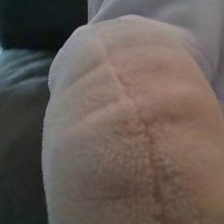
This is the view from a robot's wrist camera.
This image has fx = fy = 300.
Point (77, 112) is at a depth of 6.2 cm.
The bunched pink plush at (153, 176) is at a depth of 5.4 cm.
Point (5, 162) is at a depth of 41.3 cm.
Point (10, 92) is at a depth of 57.0 cm.
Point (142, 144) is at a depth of 5.5 cm.
